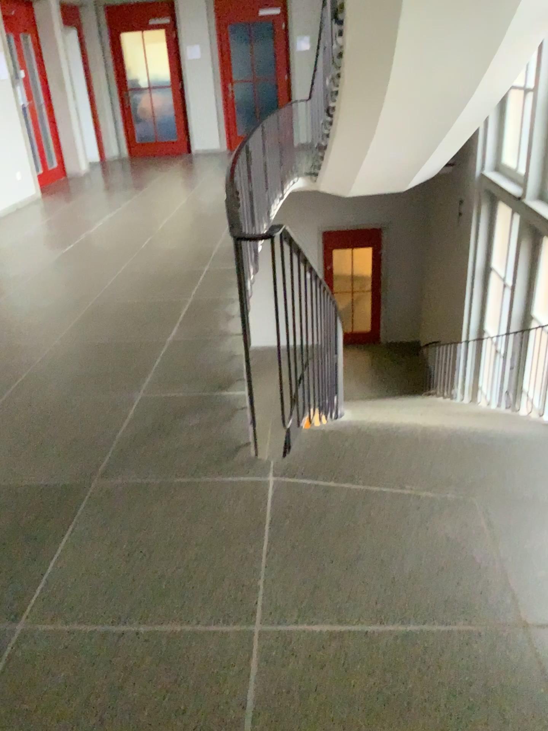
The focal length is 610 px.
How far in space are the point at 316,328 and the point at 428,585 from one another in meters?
1.64

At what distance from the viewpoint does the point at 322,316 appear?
10.6 ft

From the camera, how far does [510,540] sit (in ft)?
6.35

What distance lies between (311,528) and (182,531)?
0.44 m

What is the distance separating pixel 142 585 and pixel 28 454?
101 cm

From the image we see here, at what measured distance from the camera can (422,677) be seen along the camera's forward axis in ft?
5.03

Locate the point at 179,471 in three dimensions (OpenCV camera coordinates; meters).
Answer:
(-0.37, 0.45, 2.39)

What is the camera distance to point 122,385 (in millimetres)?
3098

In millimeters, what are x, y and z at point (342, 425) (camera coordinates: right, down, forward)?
(318, 310, 2773)

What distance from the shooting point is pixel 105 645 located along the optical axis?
1.68 m

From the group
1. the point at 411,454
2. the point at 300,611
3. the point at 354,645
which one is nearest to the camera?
the point at 354,645

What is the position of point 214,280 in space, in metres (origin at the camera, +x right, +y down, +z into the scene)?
(-0.44, -0.58, 4.51)

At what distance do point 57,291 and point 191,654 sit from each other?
133 inches

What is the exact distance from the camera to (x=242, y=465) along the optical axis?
94.8 inches

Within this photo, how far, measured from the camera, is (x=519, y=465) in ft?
7.64

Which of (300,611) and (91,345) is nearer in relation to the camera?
(300,611)

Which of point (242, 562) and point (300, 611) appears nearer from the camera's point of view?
point (300, 611)

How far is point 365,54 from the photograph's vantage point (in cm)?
486

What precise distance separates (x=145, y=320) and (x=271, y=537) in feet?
7.24

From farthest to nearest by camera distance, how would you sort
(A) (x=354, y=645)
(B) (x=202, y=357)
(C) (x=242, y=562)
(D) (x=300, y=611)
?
(B) (x=202, y=357) > (C) (x=242, y=562) > (D) (x=300, y=611) > (A) (x=354, y=645)

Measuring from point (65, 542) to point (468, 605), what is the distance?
4.27 feet

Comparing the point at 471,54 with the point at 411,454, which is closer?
the point at 411,454

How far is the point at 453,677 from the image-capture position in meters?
1.53
